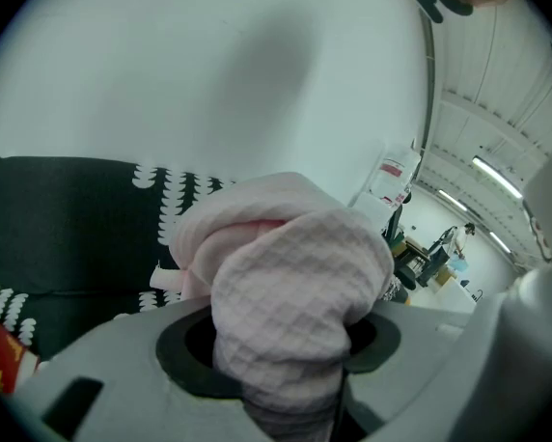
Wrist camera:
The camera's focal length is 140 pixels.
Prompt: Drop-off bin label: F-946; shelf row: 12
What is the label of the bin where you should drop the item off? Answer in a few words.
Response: F-946

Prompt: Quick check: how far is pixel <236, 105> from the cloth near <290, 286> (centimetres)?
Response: 40.5

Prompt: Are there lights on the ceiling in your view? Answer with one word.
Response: Yes

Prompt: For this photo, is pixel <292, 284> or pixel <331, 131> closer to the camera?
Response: pixel <292, 284>

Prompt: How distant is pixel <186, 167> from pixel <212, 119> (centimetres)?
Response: 13.1

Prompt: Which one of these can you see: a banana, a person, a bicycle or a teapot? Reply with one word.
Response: Person

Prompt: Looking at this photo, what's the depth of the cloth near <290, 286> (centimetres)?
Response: 6.4

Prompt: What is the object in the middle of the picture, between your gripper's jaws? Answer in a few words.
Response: A bunched-up pale pink cloth

